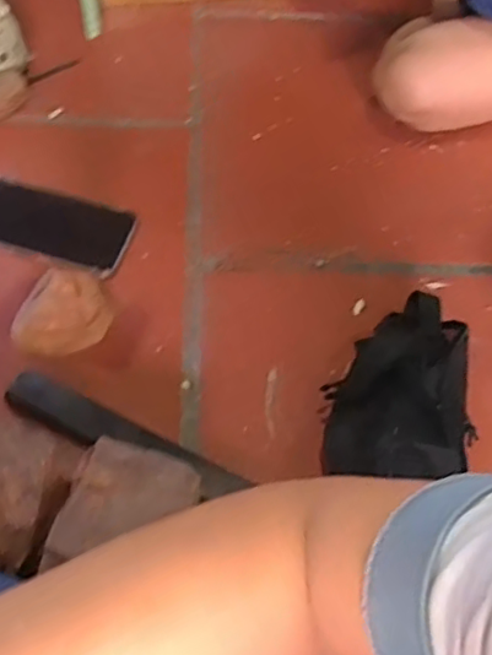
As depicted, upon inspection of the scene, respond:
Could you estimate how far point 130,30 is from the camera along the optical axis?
1054 millimetres

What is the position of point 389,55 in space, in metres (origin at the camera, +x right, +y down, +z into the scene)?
(0.183, -0.347, 0.894)

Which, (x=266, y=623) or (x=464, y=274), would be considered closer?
(x=266, y=623)

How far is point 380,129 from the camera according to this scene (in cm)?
97.8

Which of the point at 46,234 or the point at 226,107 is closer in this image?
the point at 46,234

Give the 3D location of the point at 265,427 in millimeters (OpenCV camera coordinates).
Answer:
(20, 103, 745)

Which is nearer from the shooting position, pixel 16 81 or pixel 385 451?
pixel 385 451

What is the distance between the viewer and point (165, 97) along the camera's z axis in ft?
3.261

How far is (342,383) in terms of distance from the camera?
2.353ft

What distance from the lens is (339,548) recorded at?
0.941 ft

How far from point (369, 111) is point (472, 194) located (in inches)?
7.35

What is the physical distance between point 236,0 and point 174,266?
52.2cm

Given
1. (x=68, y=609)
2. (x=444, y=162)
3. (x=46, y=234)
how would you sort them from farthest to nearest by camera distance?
(x=444, y=162)
(x=46, y=234)
(x=68, y=609)

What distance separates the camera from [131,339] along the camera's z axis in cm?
79.1

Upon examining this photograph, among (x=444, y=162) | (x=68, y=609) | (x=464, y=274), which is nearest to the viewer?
(x=68, y=609)

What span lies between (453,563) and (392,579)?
26 mm

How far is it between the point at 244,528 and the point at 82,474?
353 mm

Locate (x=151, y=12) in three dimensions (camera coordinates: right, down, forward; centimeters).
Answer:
(-14.8, -49.4, 107.7)

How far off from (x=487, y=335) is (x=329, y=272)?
0.636 feet

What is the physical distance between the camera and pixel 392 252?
34.92 inches

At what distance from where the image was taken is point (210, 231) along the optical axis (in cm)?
87.7

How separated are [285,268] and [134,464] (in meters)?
0.335

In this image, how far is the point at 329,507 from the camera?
0.983 feet
